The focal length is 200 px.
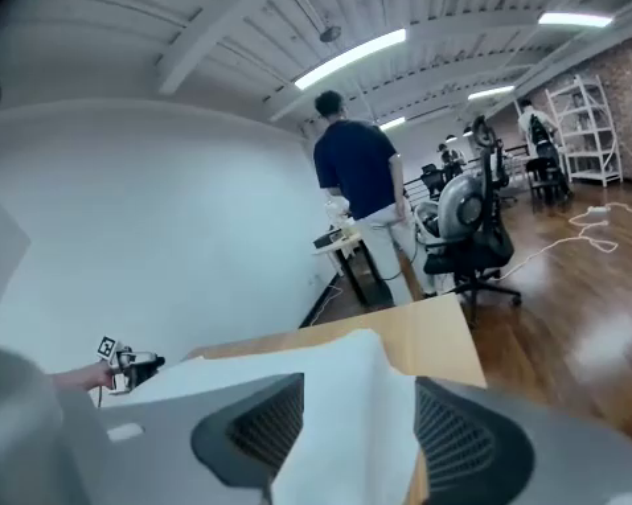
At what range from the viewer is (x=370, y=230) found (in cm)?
133.5

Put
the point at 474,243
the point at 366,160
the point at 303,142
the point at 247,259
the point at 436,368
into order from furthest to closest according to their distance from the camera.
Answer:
1. the point at 303,142
2. the point at 247,259
3. the point at 366,160
4. the point at 474,243
5. the point at 436,368

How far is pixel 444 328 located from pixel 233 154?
2562 millimetres

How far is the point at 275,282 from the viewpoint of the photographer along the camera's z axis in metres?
2.11

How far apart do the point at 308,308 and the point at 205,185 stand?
1706 millimetres

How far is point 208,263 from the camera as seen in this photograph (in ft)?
5.14

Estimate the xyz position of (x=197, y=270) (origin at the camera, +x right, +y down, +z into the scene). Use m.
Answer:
(-0.911, 0.116, 1.473)

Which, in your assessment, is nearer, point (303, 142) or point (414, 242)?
point (414, 242)

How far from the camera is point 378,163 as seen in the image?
3.835 feet

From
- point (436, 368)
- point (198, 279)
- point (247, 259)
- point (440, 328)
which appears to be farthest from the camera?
point (247, 259)

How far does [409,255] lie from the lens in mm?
1349

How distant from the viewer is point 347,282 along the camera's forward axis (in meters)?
2.85

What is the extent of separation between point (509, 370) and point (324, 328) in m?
0.96

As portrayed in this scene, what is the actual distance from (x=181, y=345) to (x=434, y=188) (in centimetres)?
463.5

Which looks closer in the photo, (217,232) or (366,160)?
(366,160)

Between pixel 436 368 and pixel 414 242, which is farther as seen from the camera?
pixel 414 242

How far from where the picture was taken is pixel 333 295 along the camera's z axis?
265.2cm

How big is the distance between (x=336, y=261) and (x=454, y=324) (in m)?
3.01

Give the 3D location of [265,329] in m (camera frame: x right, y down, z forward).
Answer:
(-0.489, 0.700, 1.771)

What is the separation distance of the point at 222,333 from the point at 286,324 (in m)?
0.71

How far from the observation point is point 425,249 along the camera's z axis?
1312 millimetres

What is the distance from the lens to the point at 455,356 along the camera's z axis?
0.22 m

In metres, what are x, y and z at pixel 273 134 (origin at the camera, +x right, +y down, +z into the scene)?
(-0.728, -1.874, 3.043)
